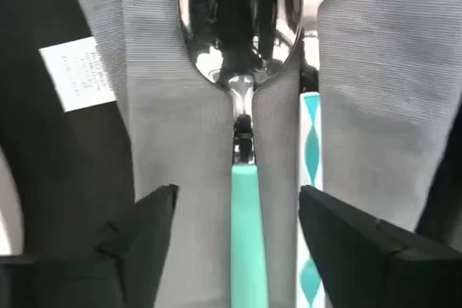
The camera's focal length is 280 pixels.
Q1. Along the gripper's axis, how far is the white label located at (x=72, y=58) ahead of the jaws in m?
A1. 0.016 metres

Q2. In this picture, how far from the camera is the teal handle located at (x=248, y=266) in m?
A2. 0.124 metres

Q3. Does the grey cloth napkin located at (x=176, y=109) lie closer than 0.08 metres to the tips of the claw? (yes/no)
A3. Yes

